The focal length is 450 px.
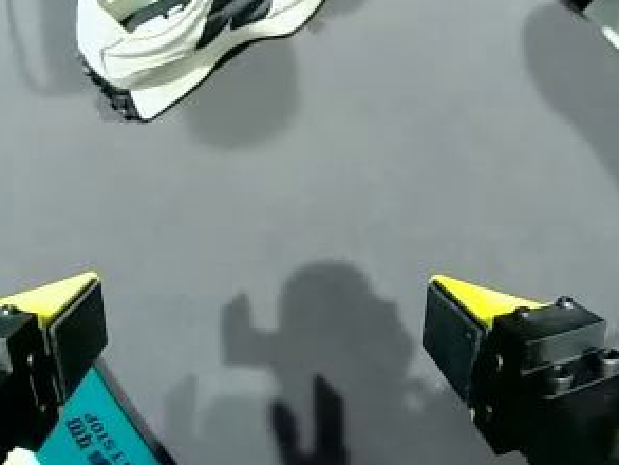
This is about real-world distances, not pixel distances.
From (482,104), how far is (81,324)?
38.2cm

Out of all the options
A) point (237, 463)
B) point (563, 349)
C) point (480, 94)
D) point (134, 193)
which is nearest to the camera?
point (563, 349)

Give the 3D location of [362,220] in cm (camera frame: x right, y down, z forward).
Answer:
(4.2, -0.9, 35.5)

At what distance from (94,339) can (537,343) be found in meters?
0.100

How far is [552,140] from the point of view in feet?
1.233

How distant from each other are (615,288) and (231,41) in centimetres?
42.6

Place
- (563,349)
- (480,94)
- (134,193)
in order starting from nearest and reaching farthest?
(563,349), (134,193), (480,94)

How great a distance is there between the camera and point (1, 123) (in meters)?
0.357

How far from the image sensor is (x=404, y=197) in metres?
0.360

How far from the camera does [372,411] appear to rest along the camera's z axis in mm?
325

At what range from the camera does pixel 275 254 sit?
1.139 feet

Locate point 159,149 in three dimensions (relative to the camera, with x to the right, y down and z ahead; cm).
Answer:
(-12.7, -6.8, 36.0)

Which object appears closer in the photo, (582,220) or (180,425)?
(180,425)

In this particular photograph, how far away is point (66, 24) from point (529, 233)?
0.499m

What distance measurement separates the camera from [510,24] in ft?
1.320

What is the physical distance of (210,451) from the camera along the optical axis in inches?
12.30

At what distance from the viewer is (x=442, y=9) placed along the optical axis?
1.321 feet

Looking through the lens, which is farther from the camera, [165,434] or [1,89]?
[1,89]

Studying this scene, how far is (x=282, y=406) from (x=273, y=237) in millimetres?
133

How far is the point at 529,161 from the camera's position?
0.371m

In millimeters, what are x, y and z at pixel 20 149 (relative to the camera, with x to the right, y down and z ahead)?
(-272, -64, 353)

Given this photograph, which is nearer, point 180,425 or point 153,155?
point 180,425

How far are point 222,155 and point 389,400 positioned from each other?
9.42 inches
